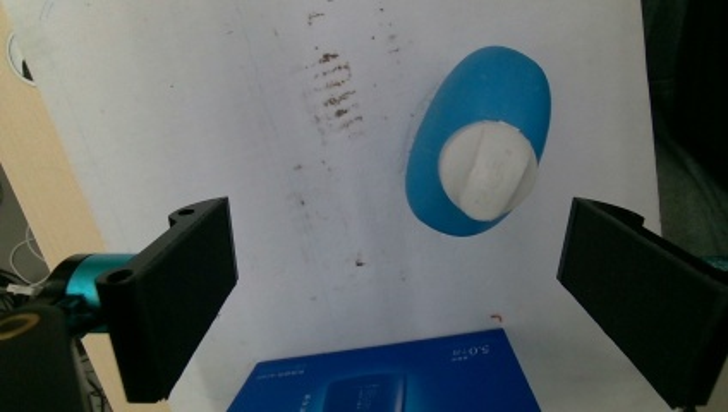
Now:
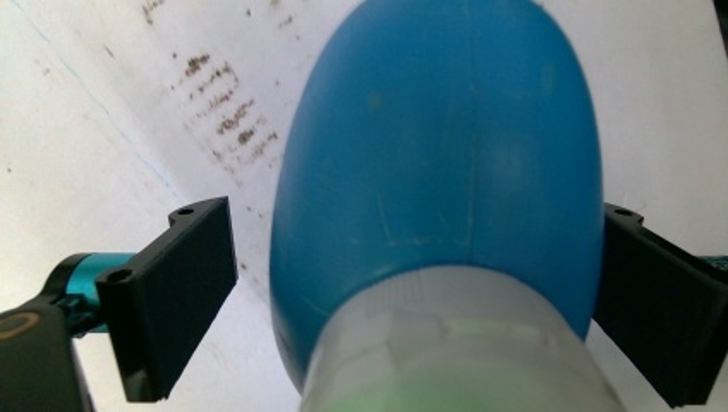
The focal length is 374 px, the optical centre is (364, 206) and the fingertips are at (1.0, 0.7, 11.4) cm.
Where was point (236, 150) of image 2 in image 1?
[331, 119]
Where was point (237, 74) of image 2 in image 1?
[351, 72]
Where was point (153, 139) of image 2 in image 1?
[278, 95]
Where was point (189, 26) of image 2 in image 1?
[333, 34]
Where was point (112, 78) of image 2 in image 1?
[270, 49]
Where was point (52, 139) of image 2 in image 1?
[211, 75]
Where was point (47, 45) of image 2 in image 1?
[239, 18]
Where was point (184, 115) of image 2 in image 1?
[306, 86]
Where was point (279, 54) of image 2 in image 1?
[383, 68]
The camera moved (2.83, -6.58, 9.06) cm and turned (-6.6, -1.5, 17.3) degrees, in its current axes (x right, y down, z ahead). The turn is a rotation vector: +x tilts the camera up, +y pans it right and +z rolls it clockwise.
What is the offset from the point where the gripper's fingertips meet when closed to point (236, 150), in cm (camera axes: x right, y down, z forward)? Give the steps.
Match in image 1: (331, 119)
Lens distortion: small
Without the rotation = (331, 119) rotated by (6.6, 1.5, -17.3) degrees = (308, 86)
Disparity in x = 308 - 236 = 72 px
Pixels from centre = 308 - 364 = -56 px
Depth = (focal length * move right - pixels from centre * move ahead) / disparity = (374 * 2.83 - (-56) * 9.06) / 72 = (1058.42 - (-507.36)) / 72 = 1565.78 / 72 = 21.7 cm
Right of the camera = (x - centre x) * depth / focal length = (236 - 364) * 21.7 / 374 = -7.4 cm
Down from the camera = (y - centre y) * depth / focal length = (150 - 206) * 21.7 / 374 = -3.2 cm
From the fingertips = (right, down, depth) - fingertips = (-7.4, -3.2, 21.7) - (1.0, 0.7, 11.4) = (-8.4, -3.9, 10.3) cm
Would the fingertips close on that exact spot? no
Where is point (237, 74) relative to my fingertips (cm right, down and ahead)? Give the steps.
Match in image 1: (351, 72)
Lens distortion: small
Without the rotation = (351, 72) rotated by (6.6, 1.5, -17.3) degrees = (313, 31)
Disparity in x = 313 - 237 = 76 px
Pixels from centre = 313 - 364 = -51 px
Depth = (focal length * move right - pixels from centre * move ahead) / disparity = (374 * 2.83 - (-51) * 9.06) / 76 = (1058.42 - (-462.06)) / 76 = 1520.48 / 76 = 20.0 cm
Right of the camera = (x - centre x) * depth / focal length = (237 - 364) * 20.0 / 374 = -6.8 cm
Down from the camera = (y - centre y) * depth / focal length = (74 - 206) * 20.0 / 374 = -7.1 cm
From the fingertips = (right, down, depth) - fingertips = (-6.8, -7.1, 20.0) - (1.0, 0.7, 11.4) = (-7.8, -7.8, 8.6) cm
Would the fingertips close on that exact spot? no
